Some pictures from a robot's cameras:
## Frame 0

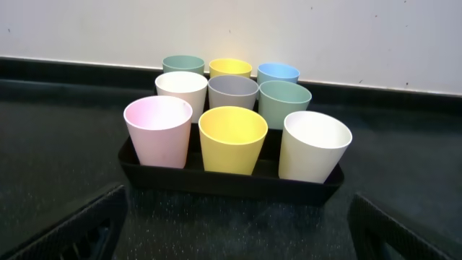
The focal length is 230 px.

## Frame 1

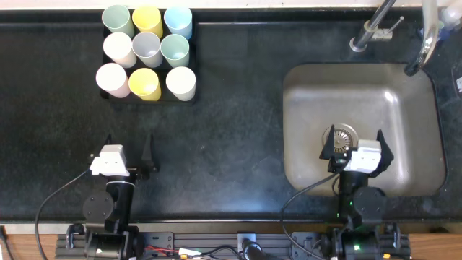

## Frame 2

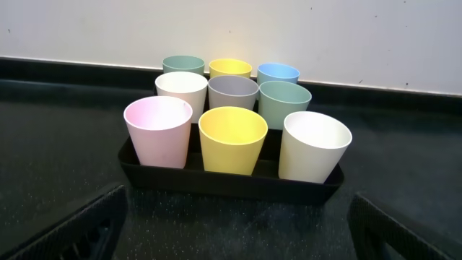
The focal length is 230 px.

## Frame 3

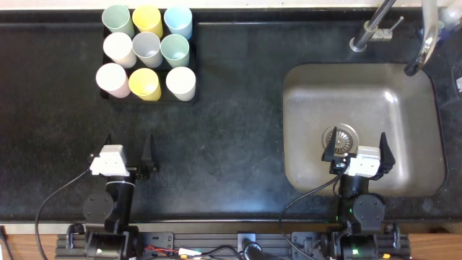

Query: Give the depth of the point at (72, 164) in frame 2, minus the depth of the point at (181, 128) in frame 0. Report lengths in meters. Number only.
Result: 0.049
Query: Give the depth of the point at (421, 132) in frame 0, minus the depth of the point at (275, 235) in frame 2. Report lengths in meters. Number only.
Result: 0.197
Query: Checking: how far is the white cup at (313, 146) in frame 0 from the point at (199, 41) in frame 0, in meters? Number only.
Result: 0.309
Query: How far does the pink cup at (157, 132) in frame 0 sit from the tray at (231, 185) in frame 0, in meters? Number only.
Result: 0.104
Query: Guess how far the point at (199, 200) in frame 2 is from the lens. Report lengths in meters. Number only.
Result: 0.278
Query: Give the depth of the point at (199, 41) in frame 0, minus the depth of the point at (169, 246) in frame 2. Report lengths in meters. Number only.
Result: 0.213
